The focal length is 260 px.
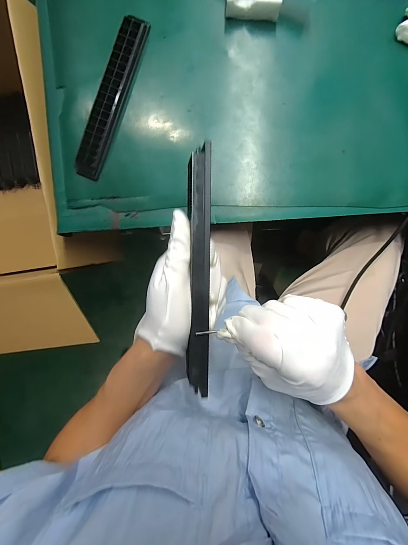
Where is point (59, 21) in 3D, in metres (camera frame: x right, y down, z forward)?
(-0.208, -0.360, 0.373)

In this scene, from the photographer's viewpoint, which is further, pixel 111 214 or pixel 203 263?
pixel 111 214

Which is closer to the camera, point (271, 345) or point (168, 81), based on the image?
point (271, 345)

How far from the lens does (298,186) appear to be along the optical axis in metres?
0.43

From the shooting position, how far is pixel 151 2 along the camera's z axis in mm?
365

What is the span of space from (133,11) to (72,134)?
0.632ft

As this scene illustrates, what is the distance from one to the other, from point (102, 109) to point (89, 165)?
0.256ft

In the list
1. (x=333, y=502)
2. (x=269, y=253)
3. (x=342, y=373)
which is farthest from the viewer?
(x=269, y=253)

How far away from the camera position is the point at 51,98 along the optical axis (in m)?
0.38

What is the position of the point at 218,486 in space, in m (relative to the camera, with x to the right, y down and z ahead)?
(0.009, 0.142, 0.173)

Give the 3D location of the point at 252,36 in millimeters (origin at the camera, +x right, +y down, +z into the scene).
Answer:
(68, -331, 365)

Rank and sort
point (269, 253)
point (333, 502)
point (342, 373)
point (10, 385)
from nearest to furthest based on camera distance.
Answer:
1. point (333, 502)
2. point (342, 373)
3. point (269, 253)
4. point (10, 385)

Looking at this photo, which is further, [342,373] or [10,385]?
[10,385]

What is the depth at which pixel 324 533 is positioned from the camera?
0.17 m

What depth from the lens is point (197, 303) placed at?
0.755 feet

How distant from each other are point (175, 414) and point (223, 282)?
127 millimetres

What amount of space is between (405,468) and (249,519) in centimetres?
19.3

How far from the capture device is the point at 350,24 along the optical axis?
0.35 meters

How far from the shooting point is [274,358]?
0.19 metres

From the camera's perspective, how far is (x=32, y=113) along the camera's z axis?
449 mm

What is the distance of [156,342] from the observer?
222mm

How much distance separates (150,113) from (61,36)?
6.38 inches

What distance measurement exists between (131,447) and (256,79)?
1.575ft
